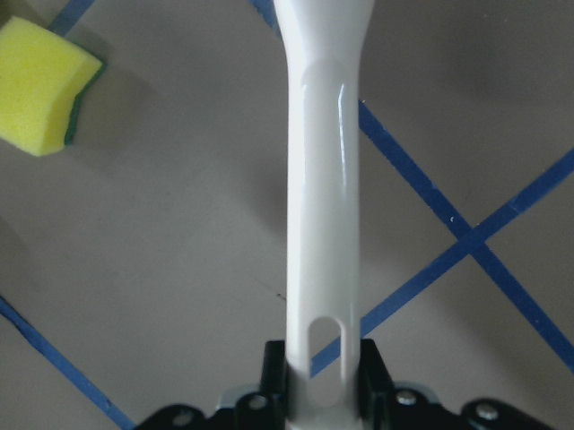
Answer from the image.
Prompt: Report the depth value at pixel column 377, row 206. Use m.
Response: 0.229 metres

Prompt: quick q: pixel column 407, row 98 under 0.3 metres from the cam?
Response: yes

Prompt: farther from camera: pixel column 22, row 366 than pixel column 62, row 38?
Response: yes

